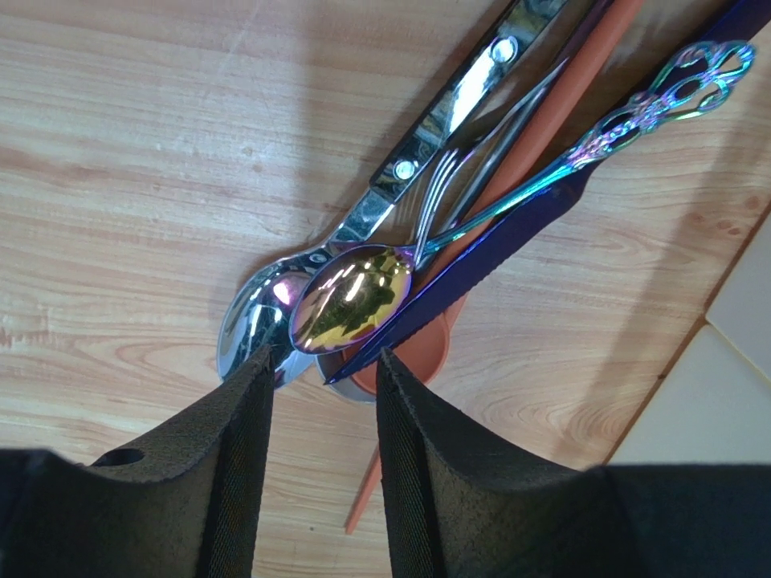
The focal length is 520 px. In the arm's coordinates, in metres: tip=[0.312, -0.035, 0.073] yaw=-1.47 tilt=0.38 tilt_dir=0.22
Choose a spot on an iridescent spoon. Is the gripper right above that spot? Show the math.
Iridescent spoon: pixel (352, 299)
Going straight down, the gripper lands at: (331, 286)
Gap right in the image ≈ 0.009 m
Gap up in the image ≈ -0.005 m
Image right, in the arm's axes = (cos(yaw), sin(yaw)) = (cos(-1.47), sin(-1.47)) = (0.101, -0.995)
Image up, in the arm's axes = (-sin(yaw), cos(yaw)) = (0.995, 0.101)
Move = gap right * image right + gap up * image up = 0.009 * (0.101, -0.995) + (-0.005) * (0.995, 0.101) = (-0.004, -0.009) m
Goal = tip + move = (0.312, -0.035) + (-0.004, -0.009) = (0.308, -0.044) m
Distance to move = sqrt((-0.004)^2 + (-0.009)^2) = 0.010 m
Lined up (within 0.02 m)? 0.010 < 0.02, so yes
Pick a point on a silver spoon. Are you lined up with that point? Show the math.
Silver spoon: pixel (252, 331)
Going straight down, the gripper lands at: (331, 286)
Gap right in the image ≈ -0.029 m
Gap up in the image ≈ -0.019 m
Image right, in the arm's axes = (cos(yaw), sin(yaw)) = (cos(-1.47), sin(-1.47)) = (0.101, -0.995)
Image up, in the arm's axes = (-sin(yaw), cos(yaw)) = (0.995, 0.101)
Move = gap right * image right + gap up * image up = -0.029 * (0.101, -0.995) + (-0.019) * (0.995, 0.101) = (-0.022, 0.027) m
Goal = tip + move = (0.312, -0.035) + (-0.022, 0.027) = (0.290, -0.008) m
Distance to move = sqrt((-0.022)^2 + 0.027^2) = 0.035 m
Lined up (within 0.02 m)? 0.035 >= 0.02, so no
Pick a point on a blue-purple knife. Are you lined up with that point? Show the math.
Blue-purple knife: pixel (493, 247)
Going straight down, the gripper lands at: (331, 286)
Gap right in the image ≈ 0.058 m
Gap up in the image ≈ 0.014 m
Image right, in the arm's axes = (cos(yaw), sin(yaw)) = (cos(-1.47), sin(-1.47)) = (0.101, -0.995)
Image up, in the arm's axes = (-sin(yaw), cos(yaw)) = (0.995, 0.101)
Move = gap right * image right + gap up * image up = 0.058 * (0.101, -0.995) + 0.014 * (0.995, 0.101) = (0.020, -0.056) m
Goal = tip + move = (0.312, -0.035) + (0.020, -0.056) = (0.332, -0.091) m
Distance to move = sqrt(0.020^2 + (-0.056)^2) = 0.059 m
Lined up (within 0.02 m)? 0.059 >= 0.02, so no
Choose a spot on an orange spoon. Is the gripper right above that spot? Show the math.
Orange spoon: pixel (424, 349)
Going straight down, the gripper lands at: (331, 286)
Gap right in the image ≈ 0.038 m
Gap up in the image ≈ -0.031 m
Image right, in the arm's axes = (cos(yaw), sin(yaw)) = (cos(-1.47), sin(-1.47)) = (0.101, -0.995)
Image up, in the arm's axes = (-sin(yaw), cos(yaw)) = (0.995, 0.101)
Move = gap right * image right + gap up * image up = 0.038 * (0.101, -0.995) + (-0.031) * (0.995, 0.101) = (-0.027, -0.041) m
Goal = tip + move = (0.312, -0.035) + (-0.027, -0.041) = (0.285, -0.076) m
Distance to move = sqrt((-0.027)^2 + (-0.041)^2) = 0.049 m
Lined up (within 0.02 m)? 0.049 >= 0.02, so no
